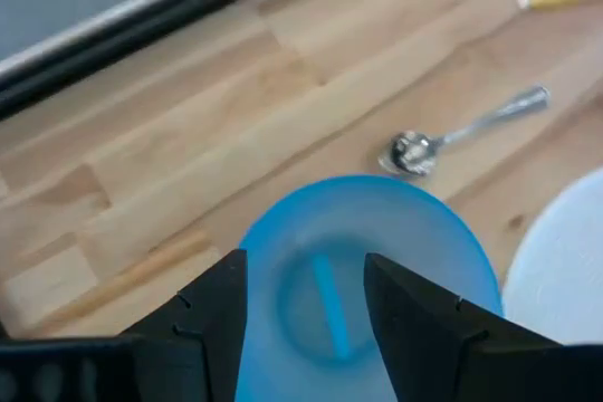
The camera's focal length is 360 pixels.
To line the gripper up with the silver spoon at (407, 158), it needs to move 0.092 m right.
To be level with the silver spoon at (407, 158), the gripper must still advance 0.187 m.
